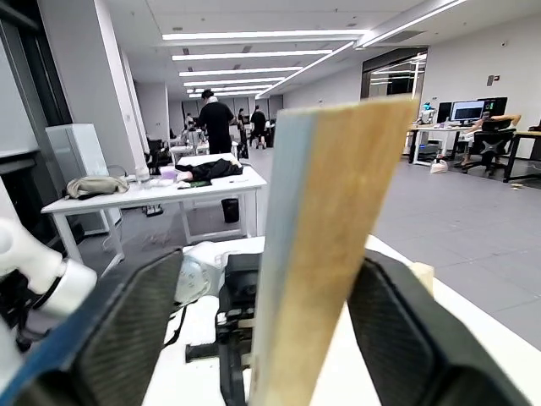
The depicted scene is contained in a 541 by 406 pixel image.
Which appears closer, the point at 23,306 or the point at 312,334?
the point at 312,334

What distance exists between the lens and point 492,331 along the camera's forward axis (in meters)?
0.449

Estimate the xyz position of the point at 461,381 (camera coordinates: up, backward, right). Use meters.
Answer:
(-0.031, -0.051, 0.039)

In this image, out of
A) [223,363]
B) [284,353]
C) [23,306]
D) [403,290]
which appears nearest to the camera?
[403,290]

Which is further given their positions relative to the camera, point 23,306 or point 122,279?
point 23,306

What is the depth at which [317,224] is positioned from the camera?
0.067m

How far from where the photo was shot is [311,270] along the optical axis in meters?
0.071

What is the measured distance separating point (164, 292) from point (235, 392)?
0.143 metres

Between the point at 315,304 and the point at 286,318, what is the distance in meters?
0.010

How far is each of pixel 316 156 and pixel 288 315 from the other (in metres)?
0.047

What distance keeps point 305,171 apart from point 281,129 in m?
0.021

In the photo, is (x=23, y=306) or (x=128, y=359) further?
(x=23, y=306)

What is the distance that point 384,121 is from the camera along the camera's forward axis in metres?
0.058

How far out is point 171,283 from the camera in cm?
8.7

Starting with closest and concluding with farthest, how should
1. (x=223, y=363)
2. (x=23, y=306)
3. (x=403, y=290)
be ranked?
(x=403, y=290), (x=223, y=363), (x=23, y=306)

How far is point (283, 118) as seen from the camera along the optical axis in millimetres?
74

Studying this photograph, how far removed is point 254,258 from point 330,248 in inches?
7.67

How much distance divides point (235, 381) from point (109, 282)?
15.9 centimetres

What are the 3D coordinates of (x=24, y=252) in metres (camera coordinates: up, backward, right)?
(-0.032, -0.304, -0.289)

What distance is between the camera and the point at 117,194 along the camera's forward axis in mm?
1560

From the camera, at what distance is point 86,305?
0.060 meters

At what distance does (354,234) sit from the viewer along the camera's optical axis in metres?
0.069

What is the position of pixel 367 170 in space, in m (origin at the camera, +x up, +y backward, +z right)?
(0.013, -0.062, 0.025)
